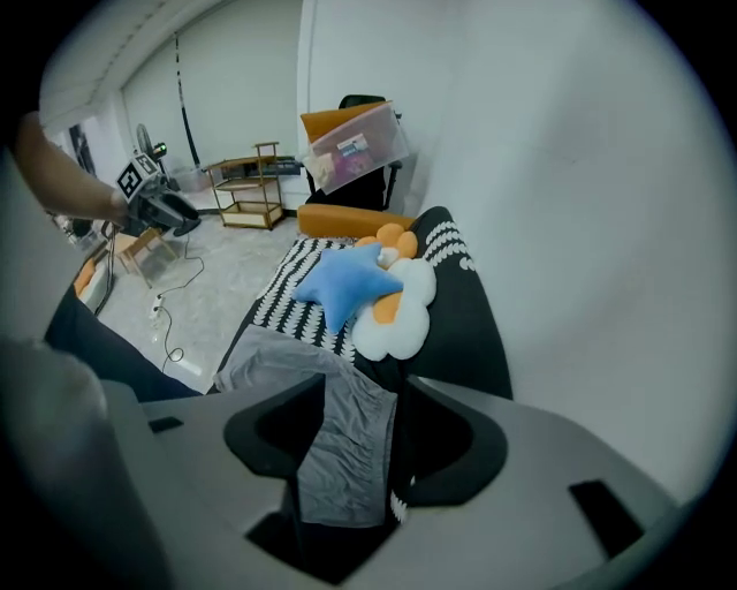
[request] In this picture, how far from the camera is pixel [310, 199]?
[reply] From the lens, pixel [310, 199] is about 105.1 cm away.
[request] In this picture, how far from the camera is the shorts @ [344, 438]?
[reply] From the lens, the shorts @ [344, 438] is about 36.1 cm away.
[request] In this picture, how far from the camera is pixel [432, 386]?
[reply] From the lens, pixel [432, 386] is about 7.5 cm away.
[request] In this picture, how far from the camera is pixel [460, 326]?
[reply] From the lens, pixel [460, 326] is about 32.8 cm away.
